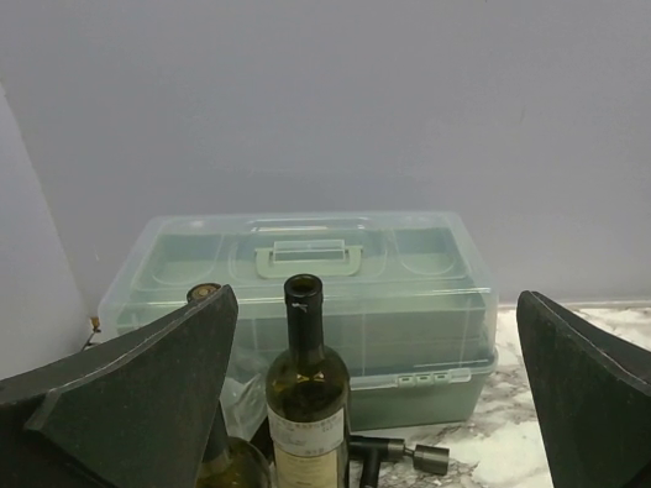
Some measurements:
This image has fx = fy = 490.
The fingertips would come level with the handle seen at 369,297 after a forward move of 193 mm.
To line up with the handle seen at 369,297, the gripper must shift left.
